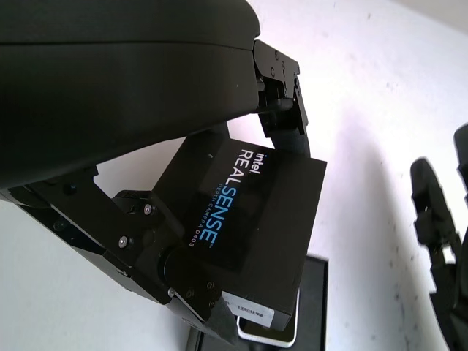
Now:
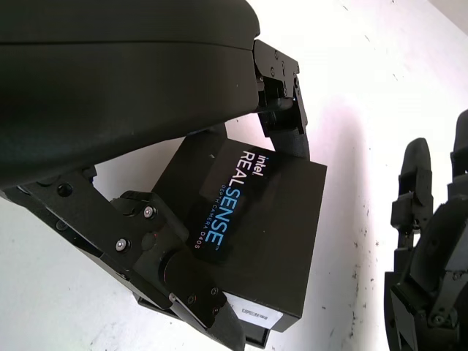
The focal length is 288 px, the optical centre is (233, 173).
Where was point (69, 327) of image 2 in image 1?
out of view
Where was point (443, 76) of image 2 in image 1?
[439, 73]
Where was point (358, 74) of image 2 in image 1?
[354, 95]
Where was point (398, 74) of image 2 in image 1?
[394, 84]
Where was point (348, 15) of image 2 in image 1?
[330, 43]
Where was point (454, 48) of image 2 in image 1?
[443, 43]
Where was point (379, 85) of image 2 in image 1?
[378, 100]
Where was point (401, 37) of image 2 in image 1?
[387, 48]
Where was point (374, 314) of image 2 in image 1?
[432, 338]
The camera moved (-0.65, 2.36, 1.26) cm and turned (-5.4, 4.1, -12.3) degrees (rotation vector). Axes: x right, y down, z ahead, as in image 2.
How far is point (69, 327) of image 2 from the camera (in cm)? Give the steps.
In image 1: out of view, so can't triangulate
Depth by eye ≈ 17.7 cm
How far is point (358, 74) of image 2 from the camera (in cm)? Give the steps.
In image 1: (354, 95)
Lens distortion: small
Corrected for the turn = (354, 95) rotated by (5.4, -4.1, 12.3) degrees = (350, 94)
Disparity in y = 94 − 74 = 20 px
Pixels from centre = 94 − 173 = -79 px
Depth = (focal length × move down − pixels from centre × move ahead) / disparity = (288 × 2.36 − (-79) × 1.26) / 20 = (679.68 − (-99.54)) / 20 = 779.22 / 20 = 39.0 cm
